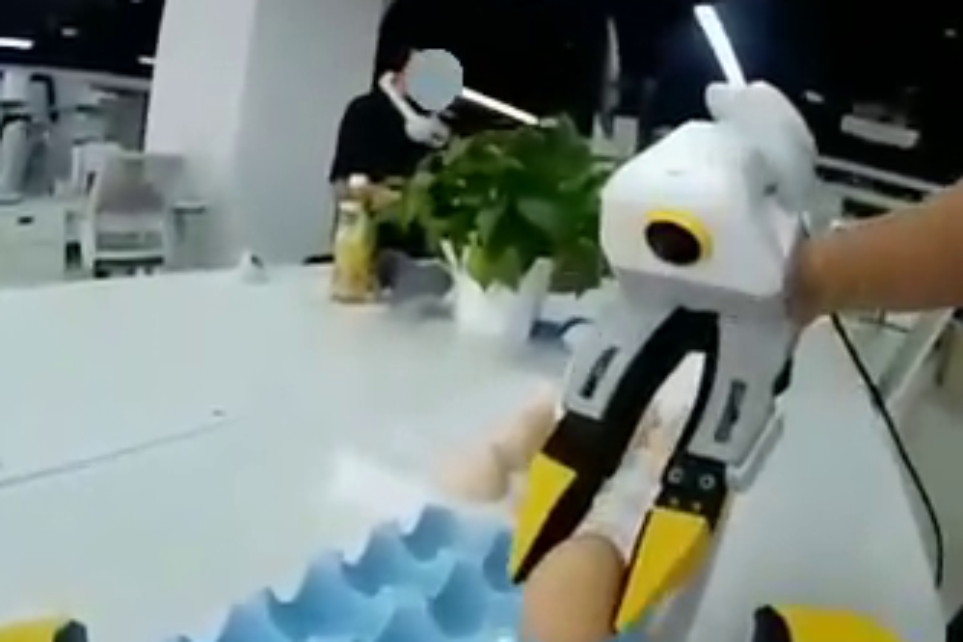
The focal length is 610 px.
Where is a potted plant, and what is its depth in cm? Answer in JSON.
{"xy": [510, 198], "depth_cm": 79.5}
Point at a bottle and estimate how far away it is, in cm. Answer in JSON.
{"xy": [354, 238], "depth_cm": 101.5}
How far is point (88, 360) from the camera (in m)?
0.591
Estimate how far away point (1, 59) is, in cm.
459.2
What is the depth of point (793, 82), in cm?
408.9
